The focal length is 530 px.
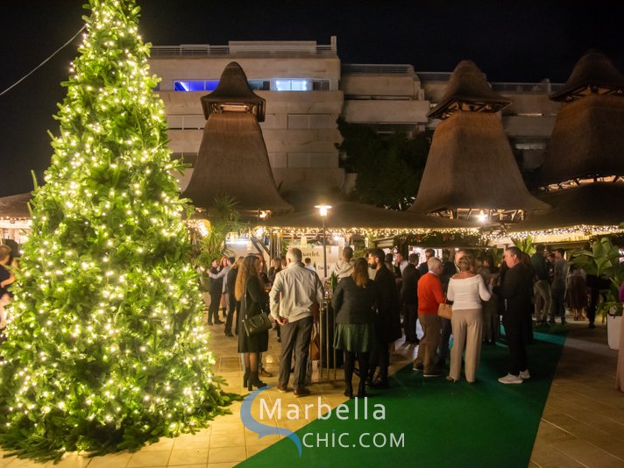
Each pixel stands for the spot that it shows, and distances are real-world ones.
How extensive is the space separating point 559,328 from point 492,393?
7.05 meters

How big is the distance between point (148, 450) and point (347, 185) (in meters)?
30.3

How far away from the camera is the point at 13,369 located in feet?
16.8

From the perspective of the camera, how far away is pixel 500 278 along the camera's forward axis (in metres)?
11.4

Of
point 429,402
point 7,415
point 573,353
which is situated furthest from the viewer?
point 573,353

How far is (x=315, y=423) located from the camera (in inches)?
211

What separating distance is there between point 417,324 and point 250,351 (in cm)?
892

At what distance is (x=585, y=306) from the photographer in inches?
551

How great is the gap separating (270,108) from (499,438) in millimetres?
31719

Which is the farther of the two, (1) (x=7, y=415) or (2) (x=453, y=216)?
(2) (x=453, y=216)

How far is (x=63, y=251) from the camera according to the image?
495 cm

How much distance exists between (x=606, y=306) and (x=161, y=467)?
25.2 feet

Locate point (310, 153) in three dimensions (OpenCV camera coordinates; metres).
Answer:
(-0.08, -5.25, 34.60)

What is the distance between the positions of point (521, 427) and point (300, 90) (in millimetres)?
32079

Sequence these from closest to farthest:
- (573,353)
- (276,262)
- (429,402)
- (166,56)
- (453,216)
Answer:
(429,402)
(573,353)
(276,262)
(453,216)
(166,56)

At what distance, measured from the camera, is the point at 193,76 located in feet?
116

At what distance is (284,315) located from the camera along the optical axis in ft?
21.4

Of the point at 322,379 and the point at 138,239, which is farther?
the point at 322,379

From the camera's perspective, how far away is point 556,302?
13178 millimetres

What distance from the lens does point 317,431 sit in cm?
512

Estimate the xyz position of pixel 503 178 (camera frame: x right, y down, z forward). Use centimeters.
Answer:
(799, -232, 2190)

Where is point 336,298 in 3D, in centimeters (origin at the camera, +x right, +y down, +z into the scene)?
(30, 79, 647)

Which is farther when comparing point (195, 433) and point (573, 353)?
point (573, 353)
